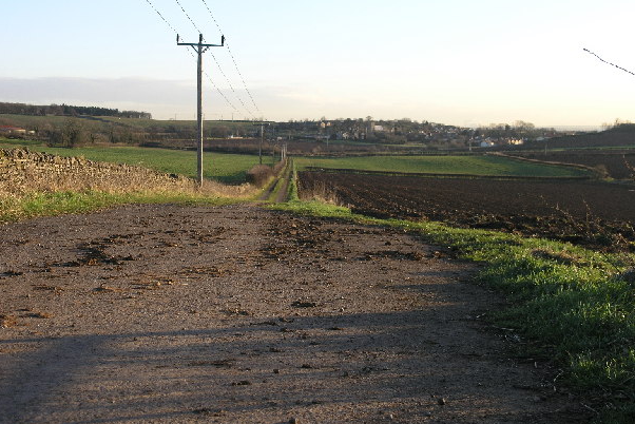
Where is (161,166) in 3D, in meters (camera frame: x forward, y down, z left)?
(67.25, -4.78, 16.21)

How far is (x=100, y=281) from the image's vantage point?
9206 mm

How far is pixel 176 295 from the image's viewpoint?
334 inches

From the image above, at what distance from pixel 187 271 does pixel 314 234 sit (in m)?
6.25

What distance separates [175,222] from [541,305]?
491 inches

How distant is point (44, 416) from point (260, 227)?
13.6 metres

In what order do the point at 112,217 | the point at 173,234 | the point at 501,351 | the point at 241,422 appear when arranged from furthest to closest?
the point at 112,217 > the point at 173,234 > the point at 501,351 > the point at 241,422

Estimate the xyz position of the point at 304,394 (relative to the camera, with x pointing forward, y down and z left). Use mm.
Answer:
(4975, 1406, 101)

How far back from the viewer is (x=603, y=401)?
4.95 m

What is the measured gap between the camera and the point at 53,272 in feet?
31.7

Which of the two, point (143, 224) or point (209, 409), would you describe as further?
point (143, 224)

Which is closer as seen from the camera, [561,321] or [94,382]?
[94,382]

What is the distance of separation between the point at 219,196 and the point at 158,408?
28447 mm

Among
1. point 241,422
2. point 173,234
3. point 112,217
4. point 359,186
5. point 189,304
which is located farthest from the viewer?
point 359,186

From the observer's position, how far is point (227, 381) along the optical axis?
5.19 m

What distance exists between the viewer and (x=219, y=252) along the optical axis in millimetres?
12675

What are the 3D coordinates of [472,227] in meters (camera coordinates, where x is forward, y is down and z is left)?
(23.42, 0.55, -5.60)

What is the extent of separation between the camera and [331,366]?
5737 mm

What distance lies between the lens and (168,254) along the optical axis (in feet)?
39.5

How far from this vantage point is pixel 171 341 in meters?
6.32

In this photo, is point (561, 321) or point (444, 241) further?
point (444, 241)

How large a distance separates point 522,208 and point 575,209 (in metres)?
3.39

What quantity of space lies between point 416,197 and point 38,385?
139 feet
